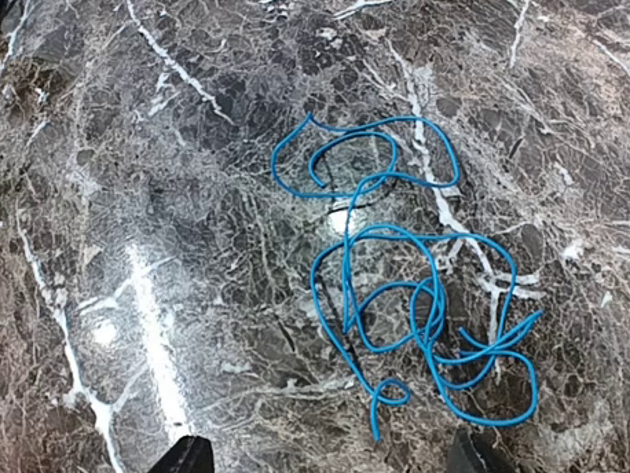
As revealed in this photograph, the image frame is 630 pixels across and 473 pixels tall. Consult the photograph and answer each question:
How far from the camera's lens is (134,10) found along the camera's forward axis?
397mm

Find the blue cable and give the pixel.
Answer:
(413, 282)

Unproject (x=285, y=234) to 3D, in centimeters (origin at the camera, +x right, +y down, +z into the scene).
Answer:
(-1.6, -0.1, 25.7)

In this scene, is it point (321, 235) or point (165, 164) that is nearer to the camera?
point (321, 235)

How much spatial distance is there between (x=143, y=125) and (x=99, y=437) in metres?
0.211

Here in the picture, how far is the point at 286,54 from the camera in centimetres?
31.9

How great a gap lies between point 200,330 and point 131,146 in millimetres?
149

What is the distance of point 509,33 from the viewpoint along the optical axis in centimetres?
28.9

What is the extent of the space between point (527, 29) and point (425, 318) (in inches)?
8.65

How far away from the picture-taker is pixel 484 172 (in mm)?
248

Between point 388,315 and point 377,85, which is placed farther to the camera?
point 377,85

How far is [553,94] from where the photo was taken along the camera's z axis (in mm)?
261

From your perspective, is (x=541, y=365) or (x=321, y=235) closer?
(x=541, y=365)

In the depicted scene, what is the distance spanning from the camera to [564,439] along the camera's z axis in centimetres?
18.2

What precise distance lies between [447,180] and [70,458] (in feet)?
0.867

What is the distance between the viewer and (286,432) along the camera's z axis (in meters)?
0.211

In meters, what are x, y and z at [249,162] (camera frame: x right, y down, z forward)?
(-0.040, -0.045, 0.283)

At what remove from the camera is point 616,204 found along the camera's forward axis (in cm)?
22.2
